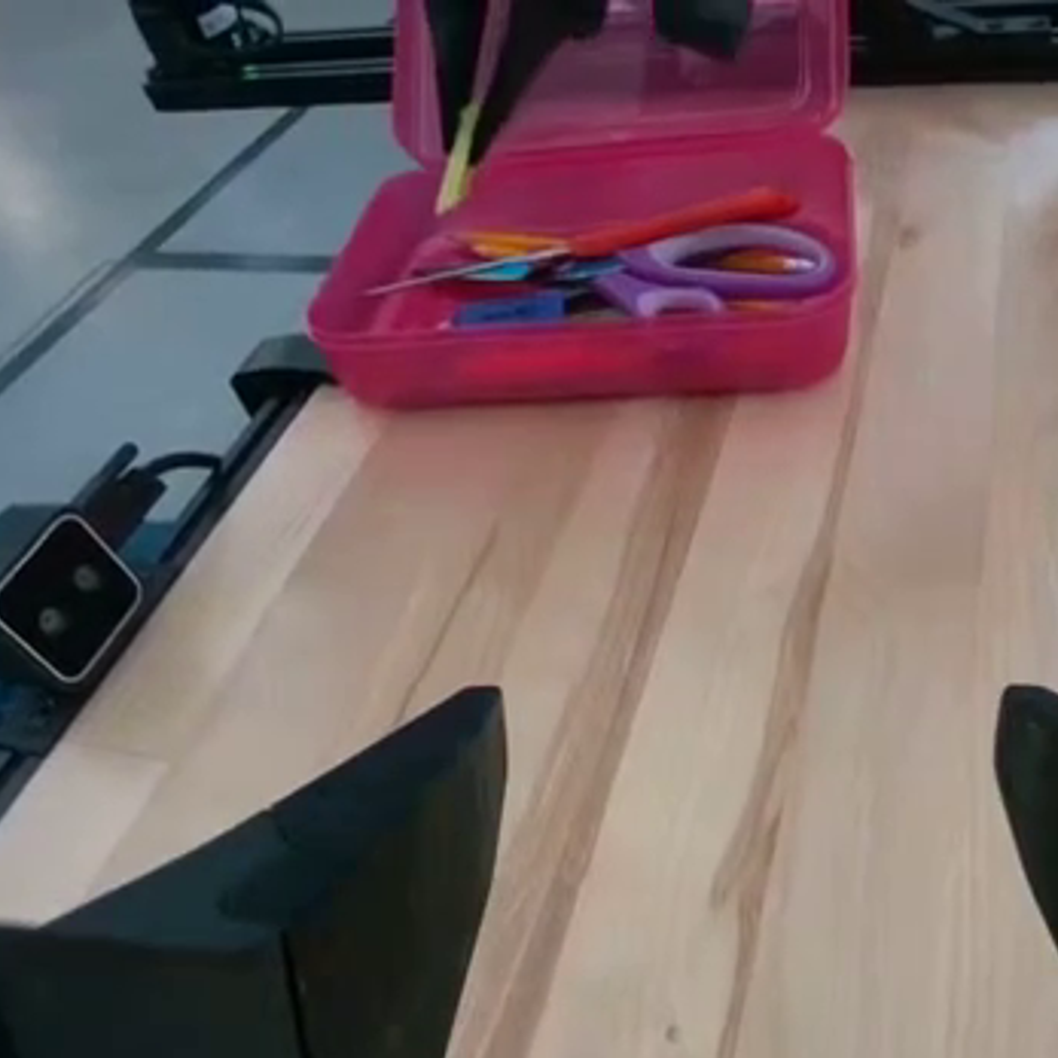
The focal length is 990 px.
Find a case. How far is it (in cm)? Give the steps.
Pixel: (654, 126)
Endpoints: (370, 204), (852, 204)
Size in pixels = 852 - 370 = 482 px
Actual size ≈ 22.0 cm
Distance = focal length × actual size / size in pixels = 990 × 22.0 / 482 = 45.2 cm
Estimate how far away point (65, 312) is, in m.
2.208
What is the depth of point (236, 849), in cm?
6.8
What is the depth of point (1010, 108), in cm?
50.2
